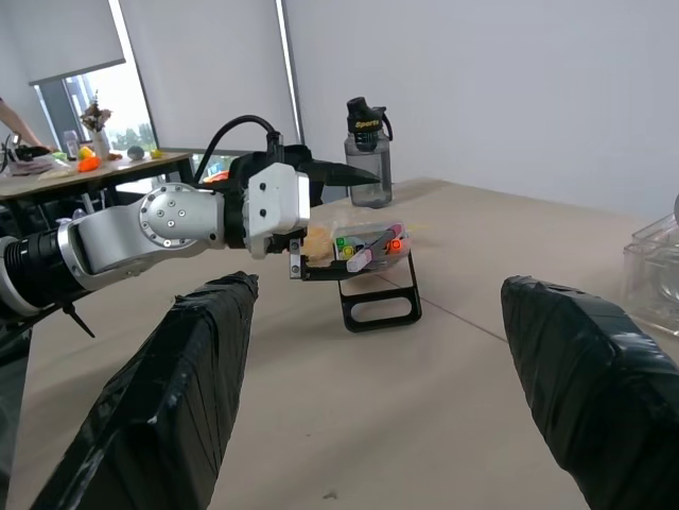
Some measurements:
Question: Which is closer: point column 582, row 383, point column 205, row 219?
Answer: point column 582, row 383

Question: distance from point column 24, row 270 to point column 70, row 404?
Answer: 129 millimetres

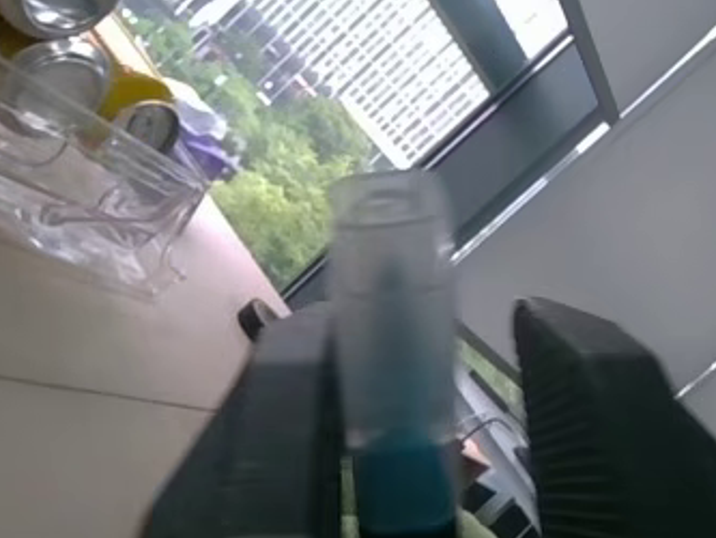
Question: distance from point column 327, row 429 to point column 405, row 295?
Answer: 15 millimetres

